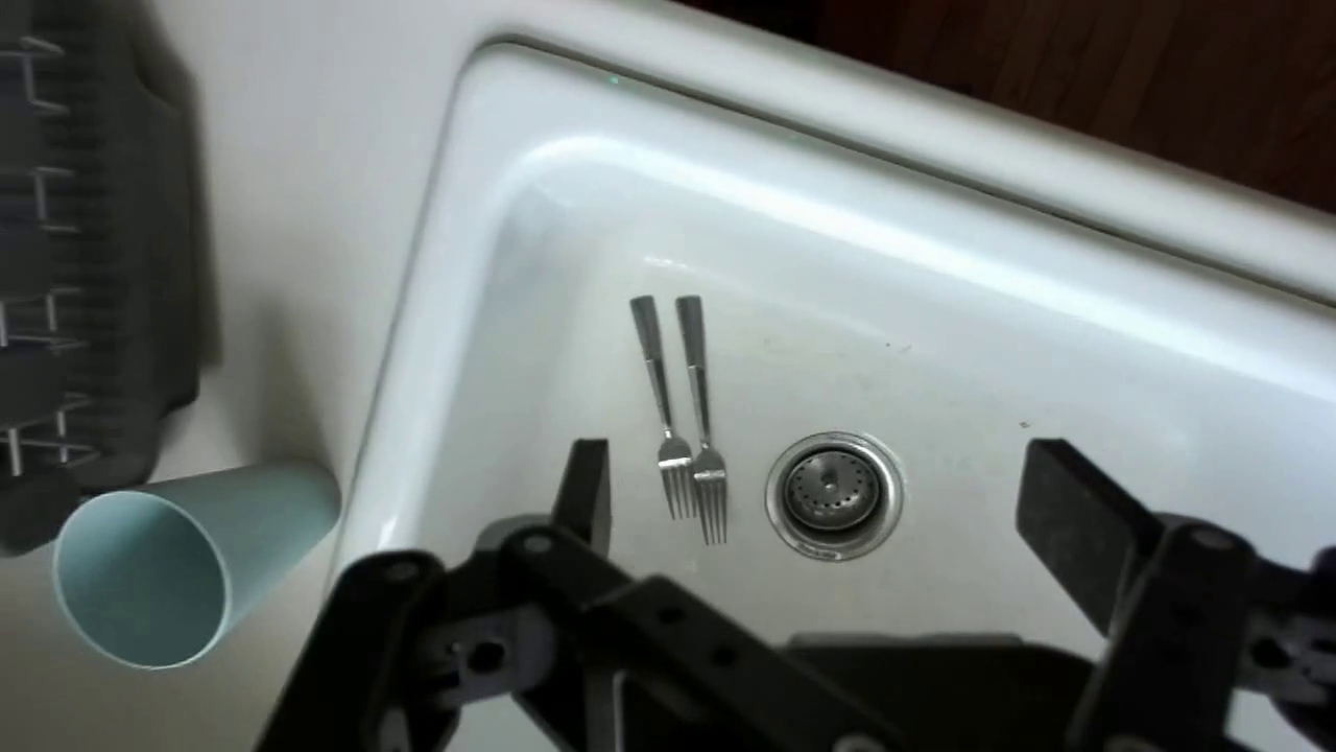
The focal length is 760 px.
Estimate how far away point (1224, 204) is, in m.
0.400
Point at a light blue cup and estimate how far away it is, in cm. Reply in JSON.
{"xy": [266, 511], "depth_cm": 41.0}
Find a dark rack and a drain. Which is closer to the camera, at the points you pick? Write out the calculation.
Dark rack: at (115, 260), depth ~ 43.9 cm
Drain: at (832, 487), depth ~ 66.0 cm
Comparison: 43.9 < 66.0
Closer to the camera: dark rack
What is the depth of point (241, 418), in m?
0.483
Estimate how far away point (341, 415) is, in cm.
47.5
